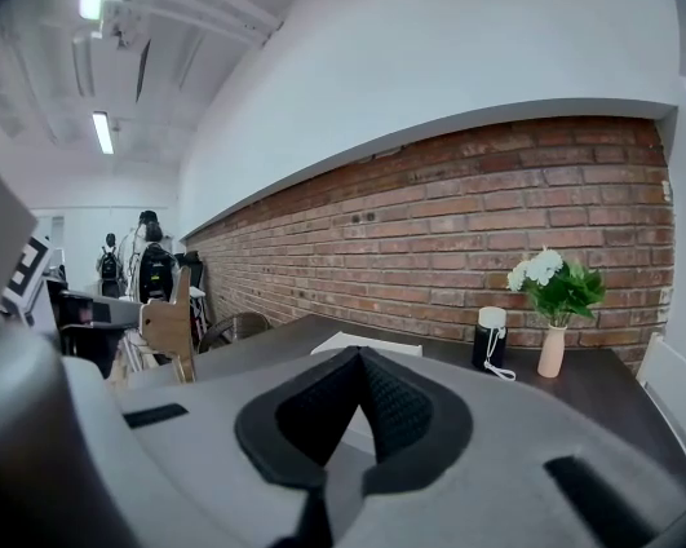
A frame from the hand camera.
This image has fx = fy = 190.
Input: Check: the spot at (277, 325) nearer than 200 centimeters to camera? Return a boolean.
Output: true
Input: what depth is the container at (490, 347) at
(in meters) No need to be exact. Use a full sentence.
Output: In this image, the depth of the container at (490, 347) is roughly 0.38 meters.
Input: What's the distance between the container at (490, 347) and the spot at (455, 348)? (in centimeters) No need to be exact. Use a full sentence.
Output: The straight-line distance between the container at (490, 347) and the spot at (455, 348) is 17 centimeters.
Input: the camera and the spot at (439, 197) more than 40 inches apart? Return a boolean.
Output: false
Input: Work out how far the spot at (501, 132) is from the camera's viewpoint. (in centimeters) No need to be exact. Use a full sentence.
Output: The distance from the camera to the spot at (501, 132) is 38 centimeters.
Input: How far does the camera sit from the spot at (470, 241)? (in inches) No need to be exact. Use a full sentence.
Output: The spot at (470, 241) sits 20 inches from the camera.
